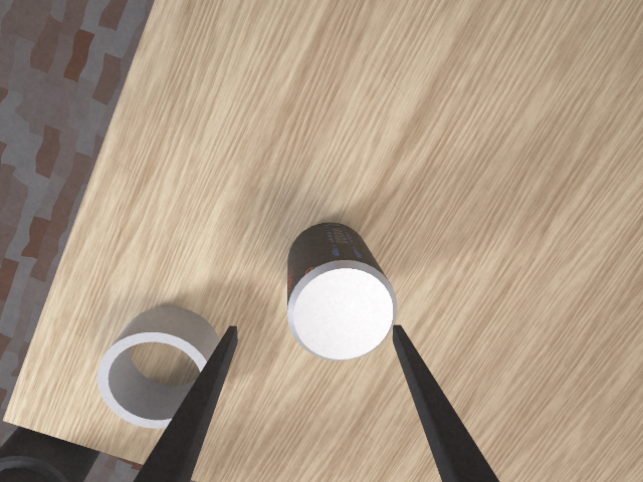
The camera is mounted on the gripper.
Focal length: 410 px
Of the can at (338, 294) and the spot at (46, 241), the shallower in depth is the can at (338, 294).
Between the can at (338, 294) and the spot at (46, 241), the distance is 116.3cm.
The depth of the spot at (345, 463) exceeds that of the spot at (207, 309) by 6.3cm.
From the lens, the spot at (40, 107) is about 103.8cm away.
From the viewpoint of this photo, the spot at (554, 476) is 47.1cm away.
The camera sees the spot at (556, 181) at a depth of 37.0cm.
The spot at (207, 309) lies at a distance from the spot at (554, 476) of about 43.6cm.
